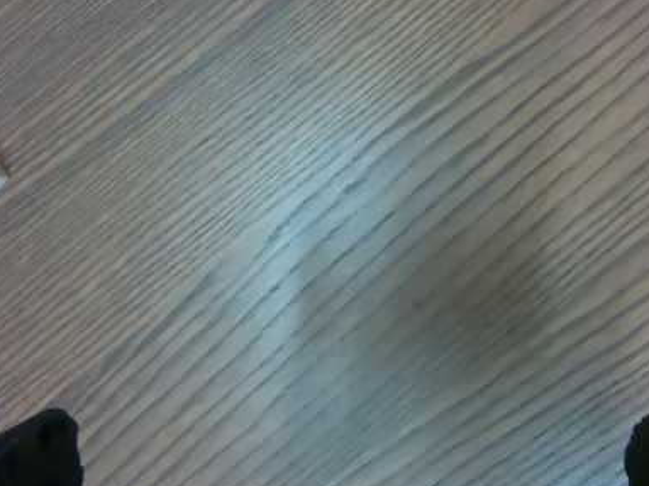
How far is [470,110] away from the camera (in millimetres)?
259

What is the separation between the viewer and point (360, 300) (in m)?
0.27

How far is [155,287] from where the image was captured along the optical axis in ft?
0.93

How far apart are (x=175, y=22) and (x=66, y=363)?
0.18m

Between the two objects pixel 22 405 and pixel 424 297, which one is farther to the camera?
pixel 22 405

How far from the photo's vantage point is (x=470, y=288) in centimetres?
26.1

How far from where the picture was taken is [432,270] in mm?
263

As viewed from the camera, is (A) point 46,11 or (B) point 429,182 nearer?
(B) point 429,182

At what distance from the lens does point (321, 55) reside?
0.879 ft

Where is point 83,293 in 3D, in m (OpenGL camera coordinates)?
(-0.121, -0.026, -0.287)

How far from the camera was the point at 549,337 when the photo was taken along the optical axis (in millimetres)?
257

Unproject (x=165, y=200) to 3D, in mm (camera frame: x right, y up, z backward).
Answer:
(-78, 21, -280)

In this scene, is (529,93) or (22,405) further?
(22,405)

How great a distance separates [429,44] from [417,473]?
209 mm

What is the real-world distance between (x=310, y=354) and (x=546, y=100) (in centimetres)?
16.7

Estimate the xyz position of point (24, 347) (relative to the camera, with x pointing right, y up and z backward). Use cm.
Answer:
(-15.2, -5.4, -29.2)

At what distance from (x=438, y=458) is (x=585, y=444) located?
0.07 metres

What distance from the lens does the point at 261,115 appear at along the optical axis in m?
0.27

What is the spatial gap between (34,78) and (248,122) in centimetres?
11.2

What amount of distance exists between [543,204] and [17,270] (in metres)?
0.27

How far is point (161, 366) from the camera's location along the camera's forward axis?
0.28 meters
